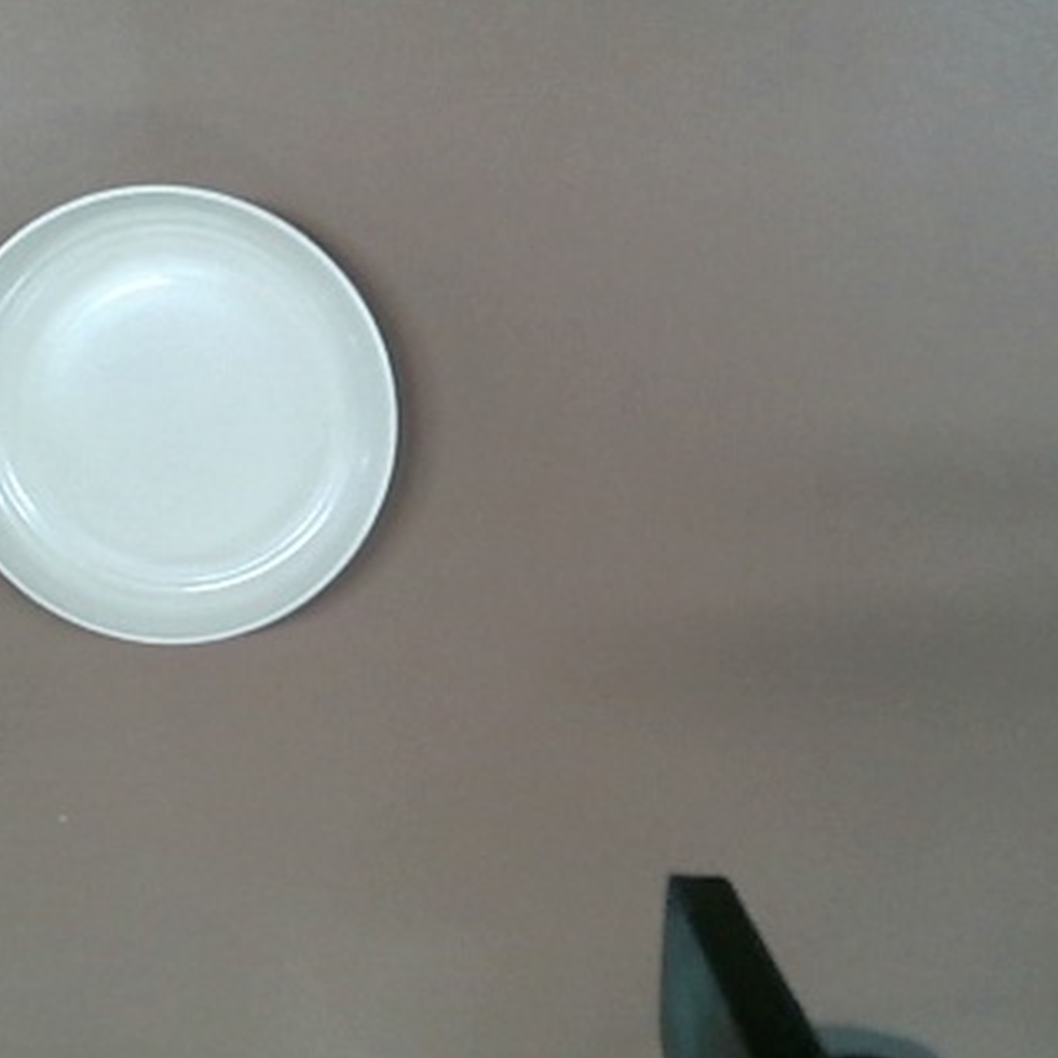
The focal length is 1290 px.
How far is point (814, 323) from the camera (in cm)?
55.4
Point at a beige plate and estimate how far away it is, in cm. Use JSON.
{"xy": [167, 419], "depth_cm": 56.5}
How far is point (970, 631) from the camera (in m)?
0.57
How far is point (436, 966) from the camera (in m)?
0.61
